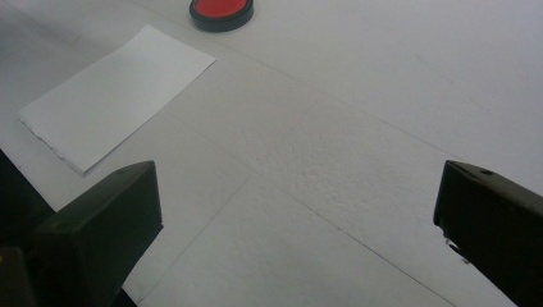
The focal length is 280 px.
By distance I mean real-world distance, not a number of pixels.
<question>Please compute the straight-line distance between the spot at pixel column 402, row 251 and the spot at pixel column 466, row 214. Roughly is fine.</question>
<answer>10 centimetres</answer>
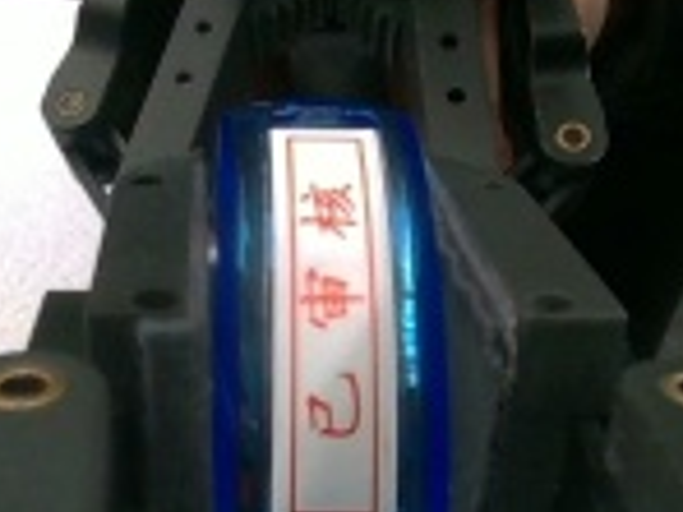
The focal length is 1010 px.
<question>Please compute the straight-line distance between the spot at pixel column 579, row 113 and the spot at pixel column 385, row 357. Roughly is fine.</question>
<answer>9 centimetres</answer>
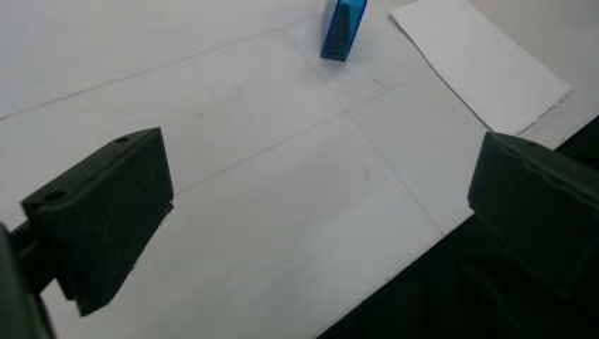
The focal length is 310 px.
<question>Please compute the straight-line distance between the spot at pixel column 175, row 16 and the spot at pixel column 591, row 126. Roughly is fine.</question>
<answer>36 centimetres</answer>
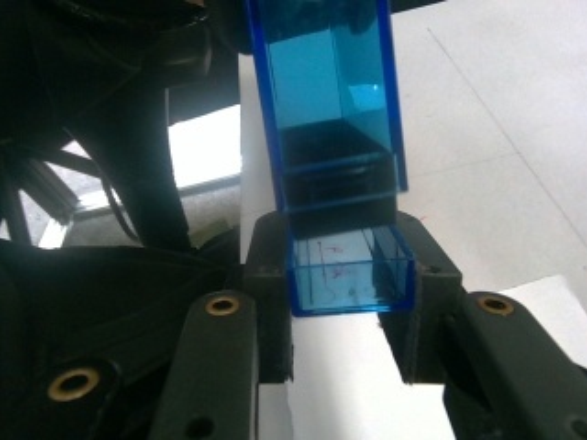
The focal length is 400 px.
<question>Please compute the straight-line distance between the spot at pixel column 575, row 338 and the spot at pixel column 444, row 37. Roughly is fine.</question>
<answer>30 centimetres</answer>
